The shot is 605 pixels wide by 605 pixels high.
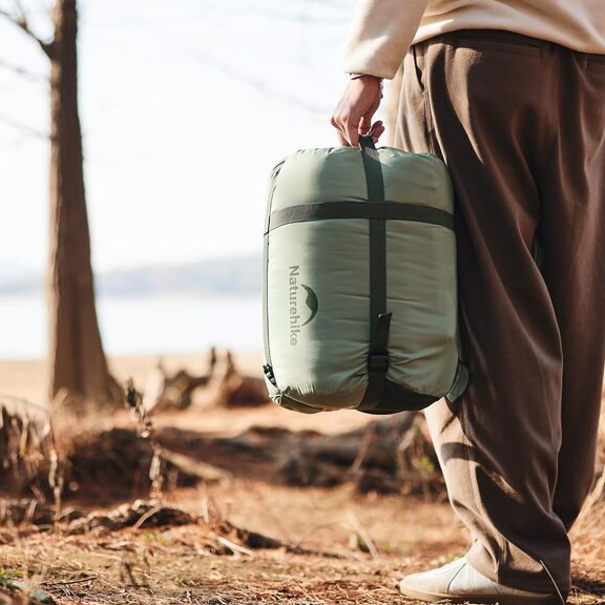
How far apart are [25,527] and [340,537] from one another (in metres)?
1.84

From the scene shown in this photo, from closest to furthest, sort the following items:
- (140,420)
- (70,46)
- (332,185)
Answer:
1. (332,185)
2. (140,420)
3. (70,46)

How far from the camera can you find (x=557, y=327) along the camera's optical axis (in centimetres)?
232

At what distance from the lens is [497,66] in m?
2.23

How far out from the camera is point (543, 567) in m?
2.25

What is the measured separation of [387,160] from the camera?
7.18 ft

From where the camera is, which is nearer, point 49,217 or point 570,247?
point 570,247

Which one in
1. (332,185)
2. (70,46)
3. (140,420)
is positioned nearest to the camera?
(332,185)

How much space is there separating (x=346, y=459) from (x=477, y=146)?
4.21 meters

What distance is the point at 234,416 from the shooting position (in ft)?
29.6

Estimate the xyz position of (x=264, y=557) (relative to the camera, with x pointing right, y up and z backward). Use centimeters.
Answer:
(-13, -89, -317)

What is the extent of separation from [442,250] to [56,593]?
121 centimetres

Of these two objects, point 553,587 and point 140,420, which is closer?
point 553,587

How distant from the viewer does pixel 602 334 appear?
2.49 m

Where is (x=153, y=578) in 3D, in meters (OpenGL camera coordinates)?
(-0.40, -0.74, -2.46)

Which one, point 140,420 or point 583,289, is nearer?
point 583,289

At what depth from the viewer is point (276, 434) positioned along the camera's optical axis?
7259 mm

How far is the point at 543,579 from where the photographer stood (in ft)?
7.38

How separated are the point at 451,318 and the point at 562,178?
0.49 meters

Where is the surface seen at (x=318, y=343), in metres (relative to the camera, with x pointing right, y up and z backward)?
(0.04, -0.10, -2.14)

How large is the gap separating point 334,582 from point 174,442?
4196mm

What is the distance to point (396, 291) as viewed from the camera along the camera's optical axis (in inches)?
84.5

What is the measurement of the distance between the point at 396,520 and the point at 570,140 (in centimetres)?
338
